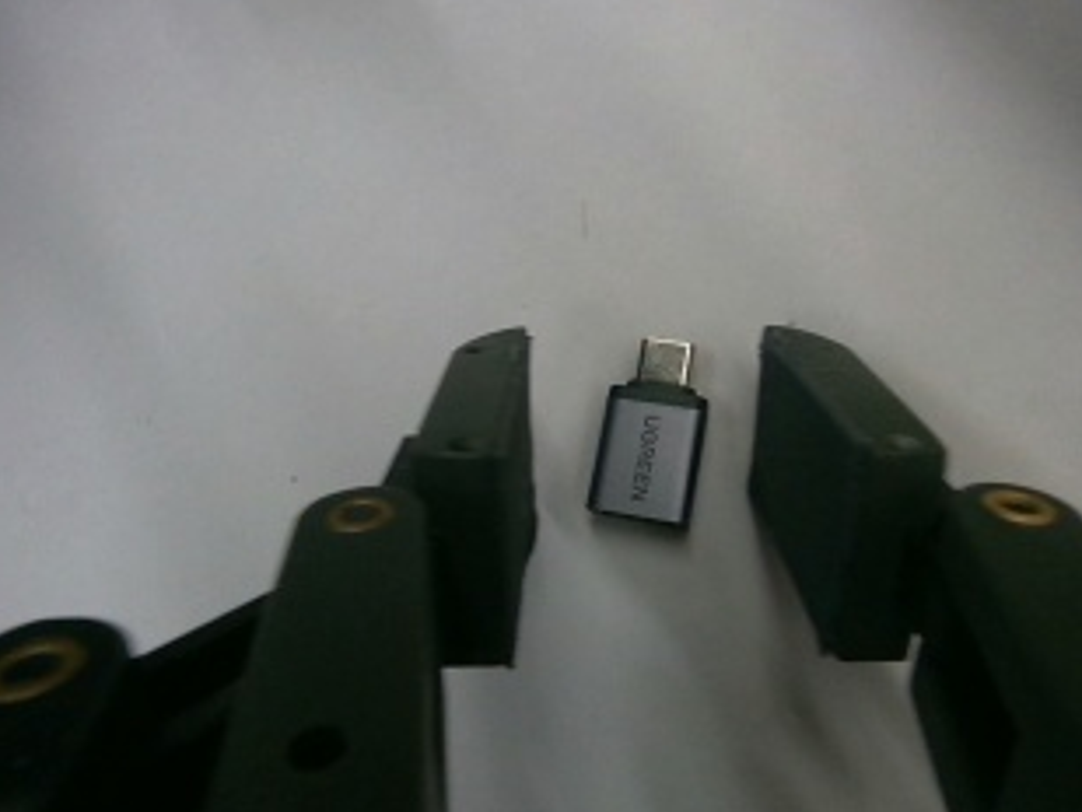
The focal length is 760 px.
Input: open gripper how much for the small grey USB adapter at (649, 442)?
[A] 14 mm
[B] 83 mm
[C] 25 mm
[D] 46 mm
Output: A
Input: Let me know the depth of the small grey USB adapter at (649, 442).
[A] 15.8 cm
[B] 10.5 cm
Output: B
